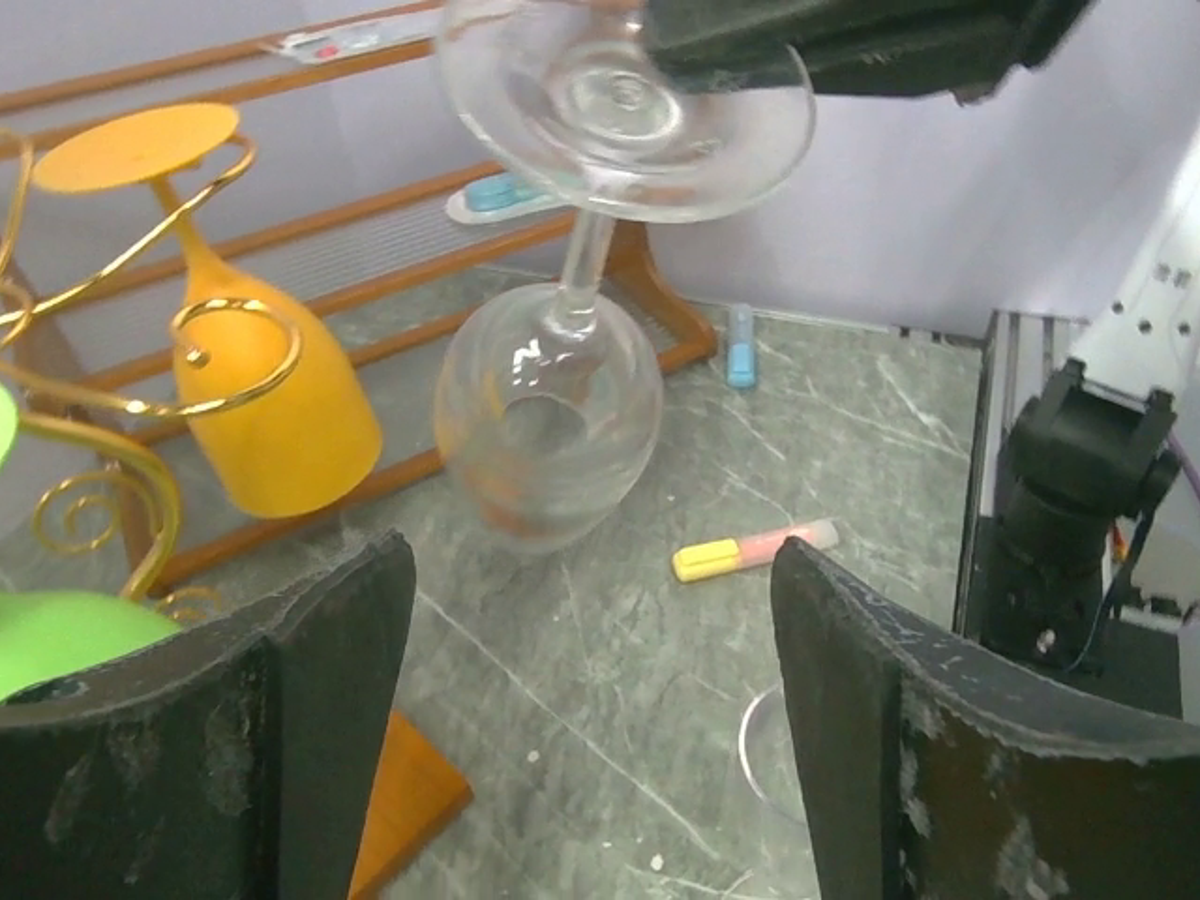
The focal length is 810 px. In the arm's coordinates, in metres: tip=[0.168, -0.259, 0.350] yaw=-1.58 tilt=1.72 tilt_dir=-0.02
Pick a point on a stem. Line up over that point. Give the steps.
Stem: pixel (584, 285)
Going straight down, the gripper lands: below the image
Gap right in the image ≈ -0.005 m
Gap up in the image ≈ 0.079 m
Image right, in the arm's axes = (cos(yaw), sin(yaw)) = (cos(-1.58), sin(-1.58)) = (-0.009, -1.000)
Image up, in the arm's axes = (-sin(yaw), cos(yaw)) = (1.000, -0.009)
Move = gap right · image right + gap up · image up = -0.005 · (-0.009, -1.000) + 0.079 · (1.000, -0.009) = (0.079, 0.004) m
Goal = tip + move = (0.168, -0.259) + (0.079, 0.004) = (0.247, -0.255) m
Distance to move = √(0.079² + 0.004²) = 0.079 m
Lined up before moving (within 0.02 m)? 0.079 ≥ 0.02, so no
